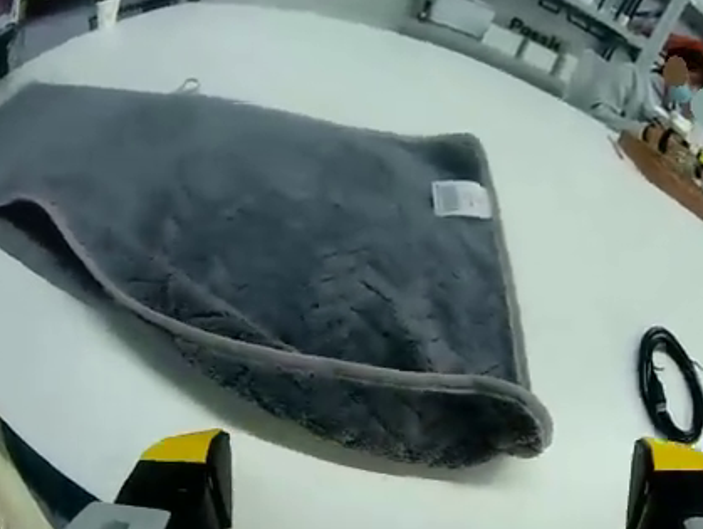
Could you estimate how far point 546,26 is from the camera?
1.91 m

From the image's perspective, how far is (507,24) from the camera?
78.79 inches

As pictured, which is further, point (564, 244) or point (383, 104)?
point (383, 104)

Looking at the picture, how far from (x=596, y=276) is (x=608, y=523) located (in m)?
0.22

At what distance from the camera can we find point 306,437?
0.473 feet

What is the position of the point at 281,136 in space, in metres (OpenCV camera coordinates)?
(-0.067, -0.114, 0.303)

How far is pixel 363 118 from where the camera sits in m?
0.38

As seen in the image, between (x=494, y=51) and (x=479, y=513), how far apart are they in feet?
7.92

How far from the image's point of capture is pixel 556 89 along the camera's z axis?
1.93 metres

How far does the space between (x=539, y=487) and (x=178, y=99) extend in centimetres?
45.9

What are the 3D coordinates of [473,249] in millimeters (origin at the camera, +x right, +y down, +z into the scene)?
(89, -11, 248)

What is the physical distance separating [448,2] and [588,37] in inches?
46.38

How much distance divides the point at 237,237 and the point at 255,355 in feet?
0.32

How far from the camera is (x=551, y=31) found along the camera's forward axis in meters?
1.92

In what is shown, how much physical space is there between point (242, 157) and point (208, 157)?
28mm

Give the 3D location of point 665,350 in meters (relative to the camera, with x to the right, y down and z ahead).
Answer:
(0.283, 0.079, 0.224)

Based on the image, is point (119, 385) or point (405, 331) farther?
point (405, 331)

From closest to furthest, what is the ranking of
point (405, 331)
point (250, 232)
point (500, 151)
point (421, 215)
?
point (405, 331) → point (250, 232) → point (421, 215) → point (500, 151)

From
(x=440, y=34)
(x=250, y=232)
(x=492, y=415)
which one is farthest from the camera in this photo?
(x=440, y=34)

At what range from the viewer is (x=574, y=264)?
0.28 m

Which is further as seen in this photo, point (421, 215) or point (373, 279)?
point (421, 215)

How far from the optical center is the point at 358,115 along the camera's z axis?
0.38 meters

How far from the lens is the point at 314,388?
0.13m
